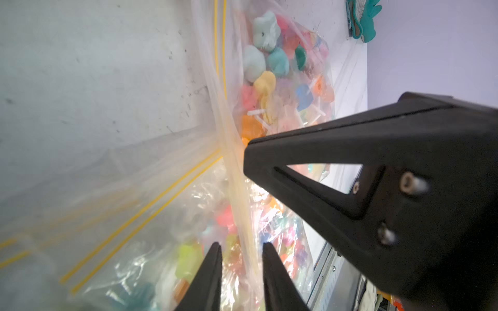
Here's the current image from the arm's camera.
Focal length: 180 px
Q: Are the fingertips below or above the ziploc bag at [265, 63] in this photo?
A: Below
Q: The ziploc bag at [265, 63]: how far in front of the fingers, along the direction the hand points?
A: About 8.7 cm
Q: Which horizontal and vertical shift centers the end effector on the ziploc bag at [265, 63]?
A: 1.6 cm to the right; 8.5 cm up
